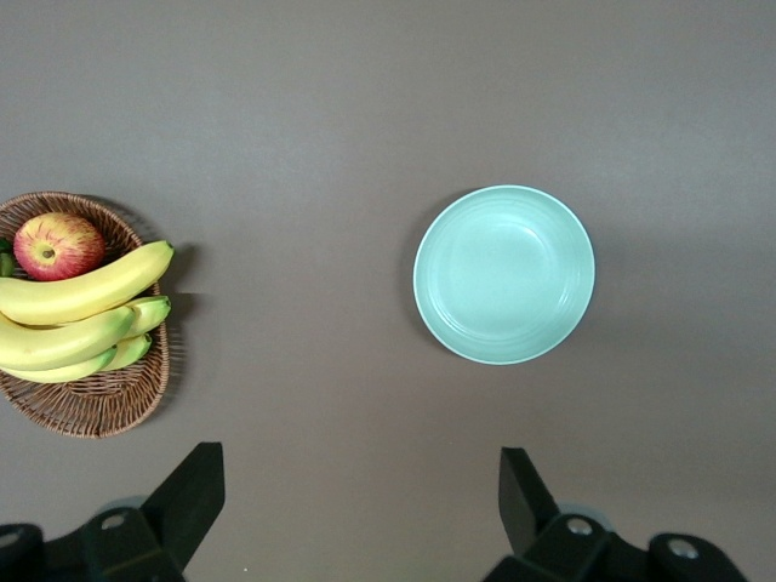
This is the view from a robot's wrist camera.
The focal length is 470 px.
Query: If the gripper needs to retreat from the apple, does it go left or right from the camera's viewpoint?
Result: right
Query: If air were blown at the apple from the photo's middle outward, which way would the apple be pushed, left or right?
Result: left
